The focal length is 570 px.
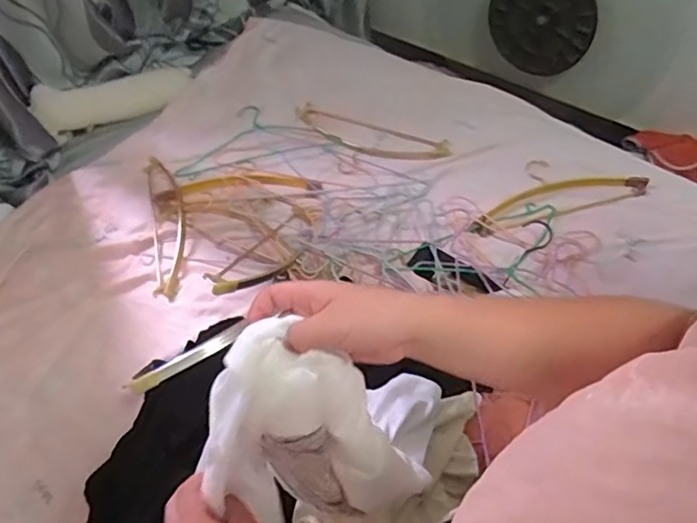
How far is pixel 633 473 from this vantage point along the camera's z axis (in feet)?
0.730

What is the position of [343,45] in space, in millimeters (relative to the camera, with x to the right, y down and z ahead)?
(-11, -518, 1370)

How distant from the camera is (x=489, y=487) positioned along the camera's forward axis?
274 millimetres

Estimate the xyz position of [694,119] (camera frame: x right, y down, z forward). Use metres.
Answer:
(0.882, -0.362, 1.456)

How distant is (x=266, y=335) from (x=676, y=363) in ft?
0.819

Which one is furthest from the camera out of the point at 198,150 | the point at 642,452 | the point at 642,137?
the point at 642,137

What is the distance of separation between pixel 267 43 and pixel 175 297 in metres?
0.701

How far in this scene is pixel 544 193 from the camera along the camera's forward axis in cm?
111.0

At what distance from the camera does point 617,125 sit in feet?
5.369

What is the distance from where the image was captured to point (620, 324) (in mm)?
392

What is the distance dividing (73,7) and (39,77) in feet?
0.621

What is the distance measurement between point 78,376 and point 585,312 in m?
0.912

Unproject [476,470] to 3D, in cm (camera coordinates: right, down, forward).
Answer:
(17.0, 27.6, 75.7)

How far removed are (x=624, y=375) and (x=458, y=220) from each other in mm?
808

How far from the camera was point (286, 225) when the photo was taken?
43.82 inches

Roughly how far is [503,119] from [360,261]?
0.465 metres

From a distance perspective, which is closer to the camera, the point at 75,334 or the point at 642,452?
the point at 642,452

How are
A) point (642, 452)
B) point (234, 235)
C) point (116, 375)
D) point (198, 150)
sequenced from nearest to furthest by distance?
point (642, 452), point (116, 375), point (234, 235), point (198, 150)

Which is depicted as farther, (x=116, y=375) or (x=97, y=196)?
(x=97, y=196)

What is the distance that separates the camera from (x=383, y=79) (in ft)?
4.269

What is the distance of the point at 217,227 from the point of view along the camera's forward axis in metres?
1.161

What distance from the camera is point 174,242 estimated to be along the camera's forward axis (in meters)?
1.153
